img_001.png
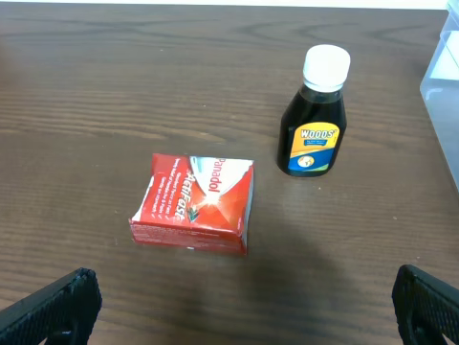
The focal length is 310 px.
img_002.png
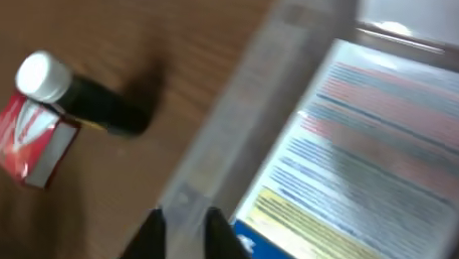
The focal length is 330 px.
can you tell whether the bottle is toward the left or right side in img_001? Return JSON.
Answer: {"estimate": "right"}
